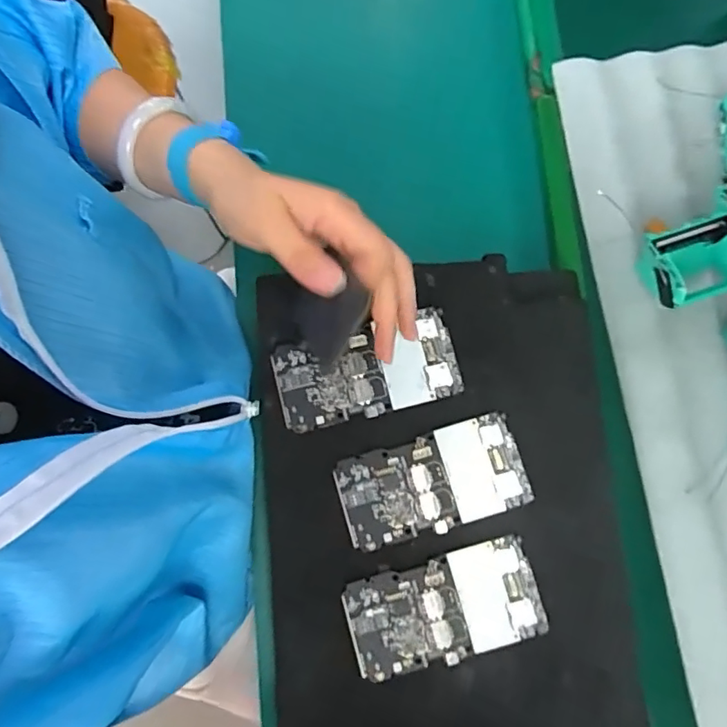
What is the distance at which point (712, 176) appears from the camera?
425mm

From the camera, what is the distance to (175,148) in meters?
0.318

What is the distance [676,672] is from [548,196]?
396 millimetres

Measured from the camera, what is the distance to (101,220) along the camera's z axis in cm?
30.7

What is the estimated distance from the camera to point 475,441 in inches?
14.47

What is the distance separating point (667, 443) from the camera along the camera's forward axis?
1.331 ft

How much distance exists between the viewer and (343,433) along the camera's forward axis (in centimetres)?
36.7

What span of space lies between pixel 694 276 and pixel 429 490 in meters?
0.287

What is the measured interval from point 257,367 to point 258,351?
1.2 cm

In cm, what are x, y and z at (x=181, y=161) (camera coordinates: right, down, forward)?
(-11.3, -12.6, 32.0)

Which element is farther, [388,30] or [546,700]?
[388,30]

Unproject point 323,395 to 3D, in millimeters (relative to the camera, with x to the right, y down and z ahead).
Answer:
(-28, 23, 368)

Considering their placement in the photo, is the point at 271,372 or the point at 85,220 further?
the point at 271,372

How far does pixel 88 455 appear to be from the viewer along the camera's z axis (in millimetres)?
213

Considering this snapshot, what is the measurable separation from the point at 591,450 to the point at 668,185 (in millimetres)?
234

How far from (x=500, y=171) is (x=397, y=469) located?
325 mm

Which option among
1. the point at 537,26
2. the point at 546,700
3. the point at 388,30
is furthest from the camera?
the point at 388,30

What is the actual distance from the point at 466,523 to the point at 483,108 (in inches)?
15.88

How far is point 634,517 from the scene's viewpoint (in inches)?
15.72

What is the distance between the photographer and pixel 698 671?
1.266 feet

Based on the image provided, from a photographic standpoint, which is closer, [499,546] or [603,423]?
[499,546]

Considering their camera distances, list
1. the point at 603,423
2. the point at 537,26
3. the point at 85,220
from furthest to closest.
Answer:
the point at 537,26
the point at 603,423
the point at 85,220

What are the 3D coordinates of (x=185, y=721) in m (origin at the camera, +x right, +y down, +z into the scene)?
(-0.191, 0.385, 0.553)
